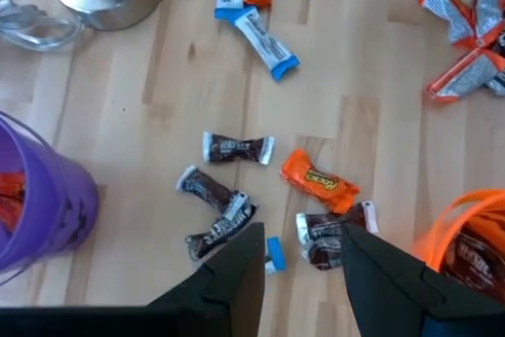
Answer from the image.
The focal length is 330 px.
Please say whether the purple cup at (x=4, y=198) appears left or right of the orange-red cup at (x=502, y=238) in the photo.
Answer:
left
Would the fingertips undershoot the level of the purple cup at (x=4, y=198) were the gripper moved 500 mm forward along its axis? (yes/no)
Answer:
No
